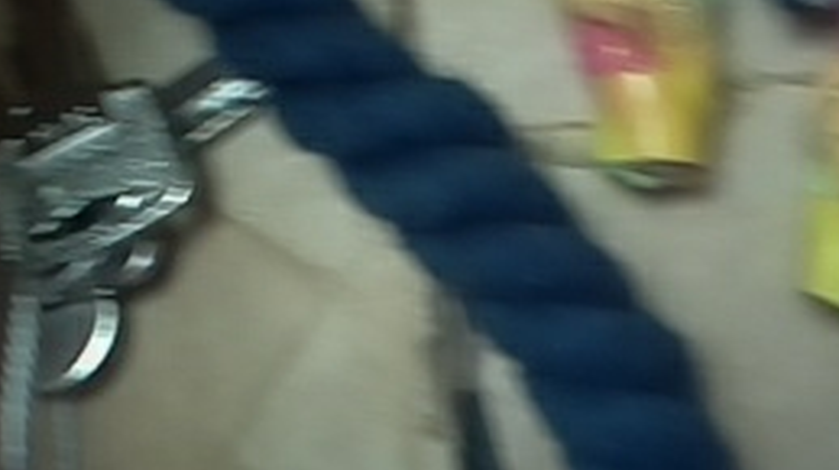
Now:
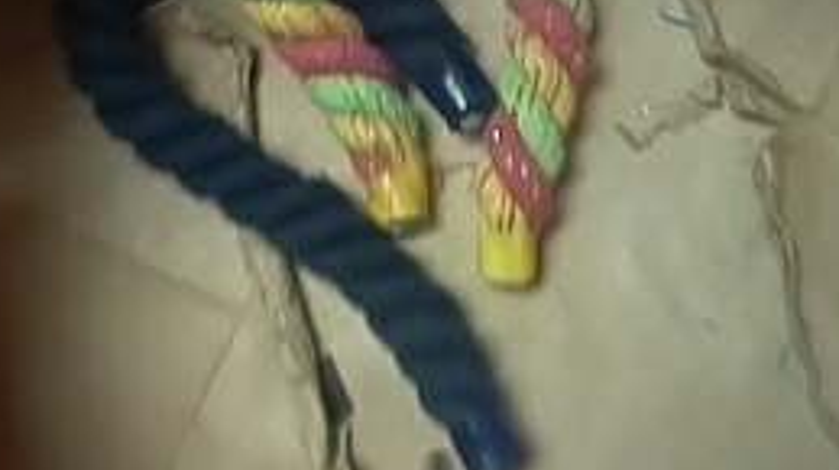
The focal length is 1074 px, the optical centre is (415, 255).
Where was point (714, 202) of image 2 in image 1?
out of view
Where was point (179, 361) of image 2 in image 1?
[206, 356]
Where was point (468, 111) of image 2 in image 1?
out of view
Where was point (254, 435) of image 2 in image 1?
out of view
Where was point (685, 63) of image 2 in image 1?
out of view
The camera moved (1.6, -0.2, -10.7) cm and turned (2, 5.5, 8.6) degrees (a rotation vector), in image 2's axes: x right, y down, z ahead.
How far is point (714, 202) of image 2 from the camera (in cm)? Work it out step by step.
Same point in image 1: out of view, so can't triangulate
Depth ≈ 22.3 cm
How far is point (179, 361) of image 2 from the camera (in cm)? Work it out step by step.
Same point in image 1: (206, 356)
Lens distortion: small
With the camera's turn undone = (206, 356) rotated by (-2, -5.5, -8.6) degrees = (117, 436)
Parallax in y = 436 - 361 = 75 px
Pixels from centre = 436 - 255 = 181 px
Depth = (focal length * move down - pixels from centre * move ahead) / parallax = (1074 * (-0.2) - 181 * (-10.7)) / 75 = (-214.8 - (-1936.7)) / 75 = 1721.9 / 75 = 23.0 cm
